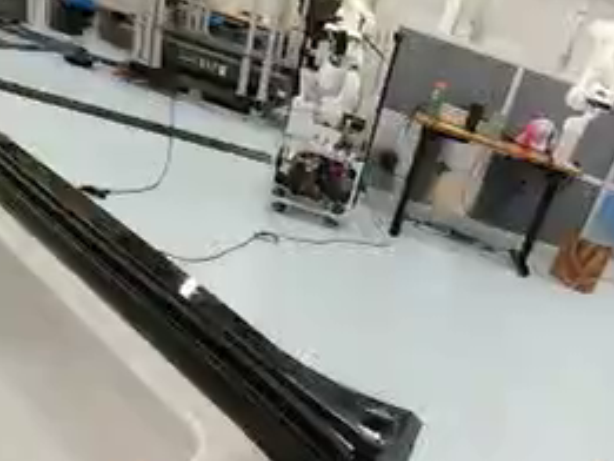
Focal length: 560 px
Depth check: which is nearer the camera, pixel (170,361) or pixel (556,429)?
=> Pixel (170,361) is closer.
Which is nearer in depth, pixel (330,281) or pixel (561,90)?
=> pixel (330,281)
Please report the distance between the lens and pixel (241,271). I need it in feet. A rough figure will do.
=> 8 feet or so.
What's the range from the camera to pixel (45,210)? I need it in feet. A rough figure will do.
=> Roughly 1 foot.
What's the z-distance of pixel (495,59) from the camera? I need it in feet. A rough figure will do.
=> Around 13 feet.
